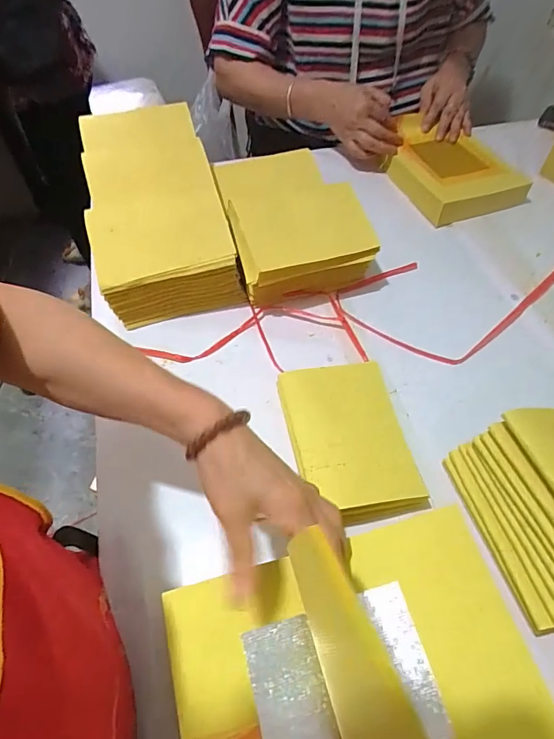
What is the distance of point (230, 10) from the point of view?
2.614 feet

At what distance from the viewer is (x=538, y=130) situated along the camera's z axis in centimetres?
88.1

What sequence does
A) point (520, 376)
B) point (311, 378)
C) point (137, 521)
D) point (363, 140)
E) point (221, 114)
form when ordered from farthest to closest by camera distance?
point (221, 114) > point (363, 140) > point (520, 376) > point (311, 378) > point (137, 521)

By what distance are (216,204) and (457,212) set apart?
379 mm

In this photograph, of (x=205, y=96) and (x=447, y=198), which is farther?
(x=205, y=96)

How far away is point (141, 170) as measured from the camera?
586 millimetres

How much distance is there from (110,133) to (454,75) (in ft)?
1.920

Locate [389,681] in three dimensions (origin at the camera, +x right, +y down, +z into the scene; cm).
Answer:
(5.5, 15.2, 21.8)

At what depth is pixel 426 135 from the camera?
2.589ft

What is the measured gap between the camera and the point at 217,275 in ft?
1.825

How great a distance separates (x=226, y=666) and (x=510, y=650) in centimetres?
18.6

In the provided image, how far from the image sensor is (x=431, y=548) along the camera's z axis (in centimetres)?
34.8

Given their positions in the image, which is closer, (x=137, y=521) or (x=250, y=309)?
(x=137, y=521)

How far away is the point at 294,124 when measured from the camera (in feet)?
3.152

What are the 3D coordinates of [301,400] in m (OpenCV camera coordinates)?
(0.026, 0.033, 0.468)

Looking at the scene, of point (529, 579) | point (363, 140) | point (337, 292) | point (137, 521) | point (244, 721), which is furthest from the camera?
point (363, 140)

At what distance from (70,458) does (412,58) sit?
1.427 m

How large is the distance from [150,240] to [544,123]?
81.0 centimetres

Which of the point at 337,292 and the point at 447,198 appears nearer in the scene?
the point at 337,292

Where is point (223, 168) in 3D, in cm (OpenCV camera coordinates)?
(-8.7, -32.9, 73.6)

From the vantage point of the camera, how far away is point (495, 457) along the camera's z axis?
407 millimetres

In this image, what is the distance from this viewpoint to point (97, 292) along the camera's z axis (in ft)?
1.744

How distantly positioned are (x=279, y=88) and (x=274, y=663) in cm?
90.9
